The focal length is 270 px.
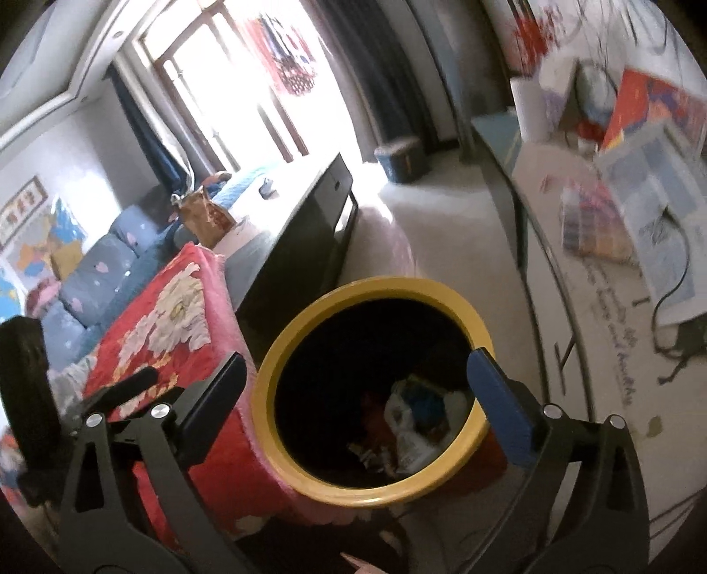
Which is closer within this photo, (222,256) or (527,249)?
(527,249)

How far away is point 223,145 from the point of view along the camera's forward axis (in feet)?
7.732

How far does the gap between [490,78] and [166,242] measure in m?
2.700

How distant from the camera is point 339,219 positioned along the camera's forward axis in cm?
135.2

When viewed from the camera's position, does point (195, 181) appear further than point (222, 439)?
Yes

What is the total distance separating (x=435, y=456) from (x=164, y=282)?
71.0 centimetres

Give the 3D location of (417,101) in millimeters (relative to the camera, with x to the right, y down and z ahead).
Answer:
(445, -1242, 1551)

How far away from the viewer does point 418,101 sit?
155.1cm

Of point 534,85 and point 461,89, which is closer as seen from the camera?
point 534,85

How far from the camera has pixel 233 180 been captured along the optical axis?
200.0 centimetres

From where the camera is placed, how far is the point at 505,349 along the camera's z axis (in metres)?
0.694

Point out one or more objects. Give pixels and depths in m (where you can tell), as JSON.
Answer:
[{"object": "window", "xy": [248, 97]}, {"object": "bin", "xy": [371, 398], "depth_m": 0.452}]

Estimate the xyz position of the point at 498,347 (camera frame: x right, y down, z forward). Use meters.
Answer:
(0.431, 0.197, 0.710)

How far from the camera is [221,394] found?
8.2cm

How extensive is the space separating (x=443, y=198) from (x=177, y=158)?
2.507 metres

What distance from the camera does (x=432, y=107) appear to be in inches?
62.34

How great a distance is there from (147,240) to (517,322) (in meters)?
3.205

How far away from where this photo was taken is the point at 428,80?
144.0 cm
